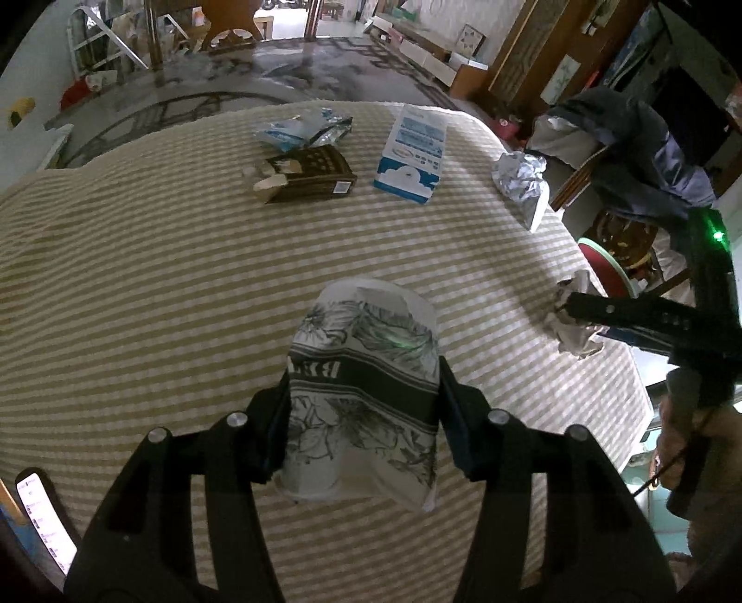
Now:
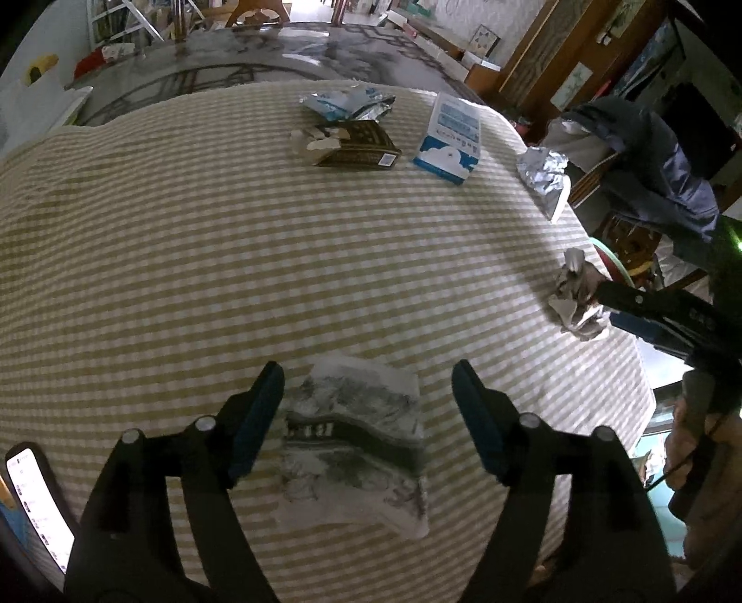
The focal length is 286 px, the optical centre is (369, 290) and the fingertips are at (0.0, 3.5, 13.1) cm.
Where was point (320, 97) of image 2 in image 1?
[274, 127]
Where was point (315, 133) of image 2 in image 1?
[265, 169]
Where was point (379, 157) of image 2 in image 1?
[332, 186]
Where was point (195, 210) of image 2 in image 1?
[160, 256]
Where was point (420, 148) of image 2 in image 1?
[377, 170]
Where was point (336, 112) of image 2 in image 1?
[291, 142]
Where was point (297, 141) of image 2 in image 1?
[248, 179]
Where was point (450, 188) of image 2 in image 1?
[414, 208]
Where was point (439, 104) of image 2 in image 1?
[401, 118]
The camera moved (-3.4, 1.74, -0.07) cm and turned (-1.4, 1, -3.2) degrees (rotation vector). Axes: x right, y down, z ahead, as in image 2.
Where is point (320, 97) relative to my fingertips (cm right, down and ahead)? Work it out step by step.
In image 1: (274, 127)
Lens distortion: too large to triangulate
Estimated depth ≈ 20.1 cm
Right of the camera ≈ -4.2 cm
Down from the camera ≈ -16.5 cm
From the fingertips = (right, down, depth) − fingertips = (-4.2, -16.5, 20.1) − (0.0, 3.5, 13.1) = (-4.2, -20.0, 7.0) cm
Between the fingers? no
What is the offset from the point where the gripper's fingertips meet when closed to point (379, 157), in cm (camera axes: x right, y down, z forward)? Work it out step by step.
In image 1: (332, 186)
Lens distortion: small
Corrected for the turn = (332, 186) rotated by (1.4, -1, 3.2) degrees = (333, 176)
Disparity in x = 333 − 379 = -46 px
Pixels from centre = 333 − 369 = -36 px
Depth = (focal length × move right − pixels from centre × move ahead) ÷ disparity = (286 × (-3.4) − (-36) × (-0.07)) ÷ (-46) = (-972.4 − 2.52) ÷ (-46) = -974.92 ÷ (-46) = 21.2 cm
Right of the camera ≈ 0.8 cm
Down from the camera ≈ -10.7 cm
From the fingertips = (right, down, depth) − fingertips = (0.8, -10.7, 21.2) − (0.0, 3.5, 13.1) = (0.8, -14.2, 8.1) cm
Between the fingers? no
